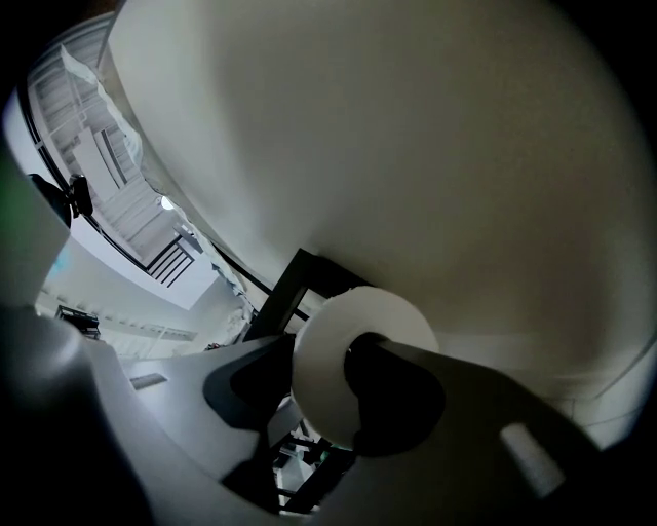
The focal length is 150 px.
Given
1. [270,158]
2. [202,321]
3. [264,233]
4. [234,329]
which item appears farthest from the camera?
[234,329]

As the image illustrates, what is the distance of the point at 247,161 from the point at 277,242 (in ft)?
0.342

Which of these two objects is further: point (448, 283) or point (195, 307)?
point (195, 307)

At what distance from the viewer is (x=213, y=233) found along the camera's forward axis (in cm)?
46.1

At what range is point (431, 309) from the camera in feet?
0.360

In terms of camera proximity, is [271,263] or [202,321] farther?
[202,321]

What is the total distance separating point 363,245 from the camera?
9.3 cm

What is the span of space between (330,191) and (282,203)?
45 millimetres

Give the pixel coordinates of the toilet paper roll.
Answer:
(321, 373)

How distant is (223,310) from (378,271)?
367.6 cm

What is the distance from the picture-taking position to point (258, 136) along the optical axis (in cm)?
6.2

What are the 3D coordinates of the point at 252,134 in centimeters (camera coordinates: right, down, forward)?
(-3.8, -6.5, 6.2)

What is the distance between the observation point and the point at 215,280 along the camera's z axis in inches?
89.06

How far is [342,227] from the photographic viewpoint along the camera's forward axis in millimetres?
91

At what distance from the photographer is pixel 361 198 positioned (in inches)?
2.59

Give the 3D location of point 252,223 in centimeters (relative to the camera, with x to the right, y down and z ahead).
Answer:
(-8.8, -4.4, 17.2)

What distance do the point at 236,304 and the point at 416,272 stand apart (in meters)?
3.700

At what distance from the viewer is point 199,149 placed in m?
0.095
